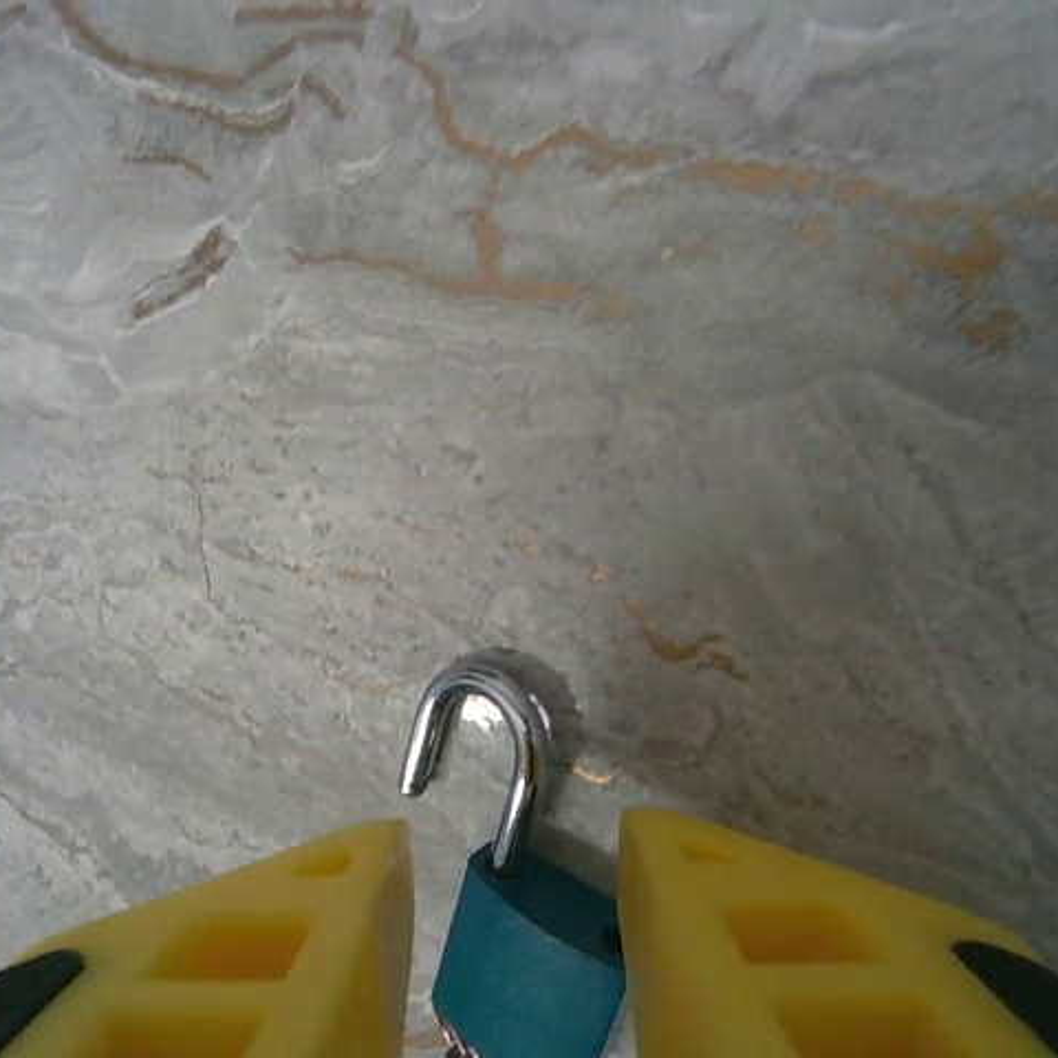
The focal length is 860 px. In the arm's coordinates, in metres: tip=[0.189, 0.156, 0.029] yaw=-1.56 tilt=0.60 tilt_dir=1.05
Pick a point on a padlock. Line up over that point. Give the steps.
Padlock: pixel (527, 970)
Spot straight below the gripper: (586, 789)
Error right in the image ≈ -0.003 m
Error up in the image ≈ -0.020 m
Image right, in the arm's axes = (cos(yaw), sin(yaw)) = (cos(-1.56), sin(-1.56)) = (0.011, -1.000)
Image up, in the arm's axes = (-sin(yaw), cos(yaw)) = (1.000, 0.011)
Move = error right × image right + error up × image up = -0.003 × (0.011, -1.000) + (-0.020) × (1.000, 0.011) = (-0.020, 0.003) m
Goal = tip + move = (0.189, 0.156) + (-0.020, 0.003) = (0.169, 0.159) m
Length of the move = √((-0.020)² + 0.003²) = 0.02022 m
Lined up before the move (within 0.02 m)? 0.02022 ≥ 0.02, so no
